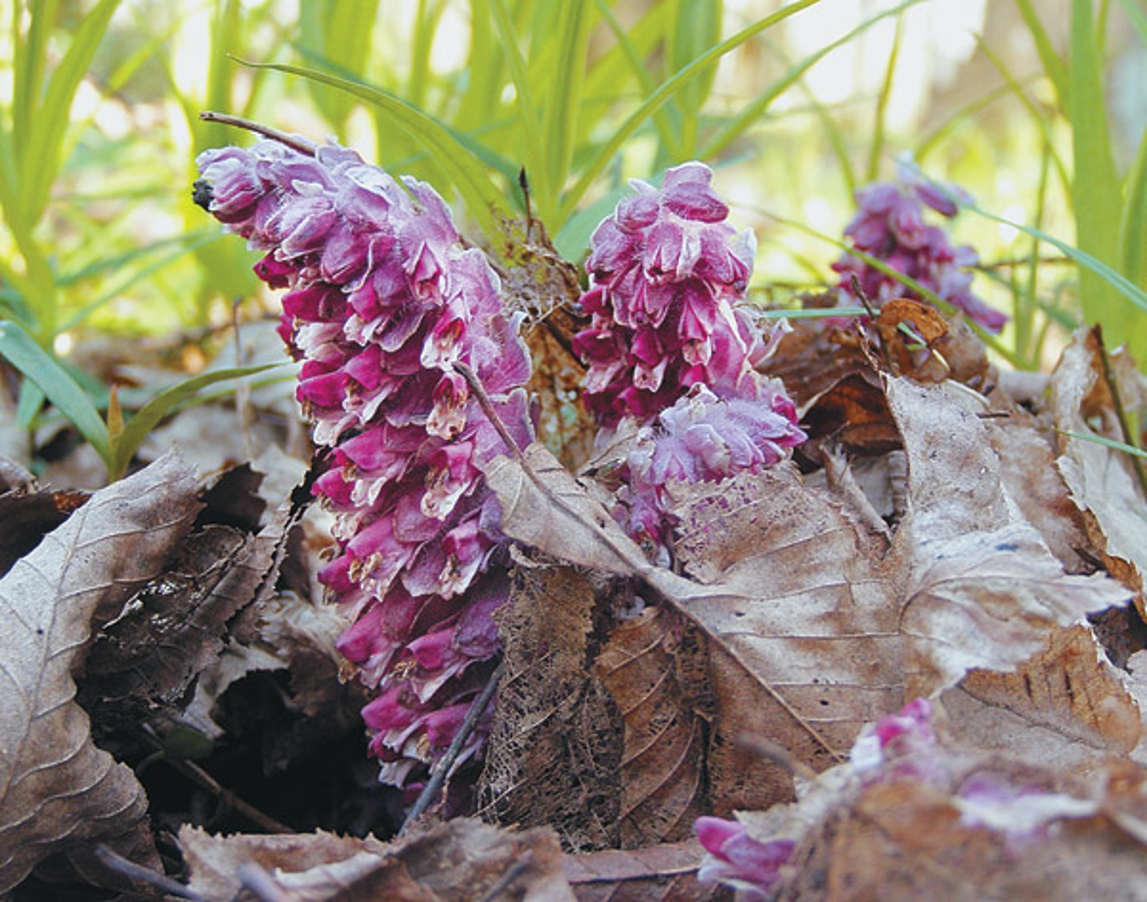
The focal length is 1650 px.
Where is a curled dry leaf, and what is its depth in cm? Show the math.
Location: (830, 579)
Edges: (503, 528), (1123, 591)
Size in pixels = sqrt((1123 - 503)^2 + (591 - 528)^2) = 623 px
True size: about 10.1 cm
Distance from the camera = focal length * true size / size in pixels = 1650 * 10.1 / 623 = 26.7 cm
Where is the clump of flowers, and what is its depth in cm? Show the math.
Location: (392, 421)
Edges: (335, 146), (461, 759)
Size in pixels = sqrt((461 - 335)^2 + (759 - 146)^2) = 626 px
True size: about 10.6 cm
Distance from the camera = focal length * true size / size in pixels = 1650 * 10.6 / 626 = 27.9 cm
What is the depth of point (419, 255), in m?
0.268
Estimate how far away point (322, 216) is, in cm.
26.6
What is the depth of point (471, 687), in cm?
29.1
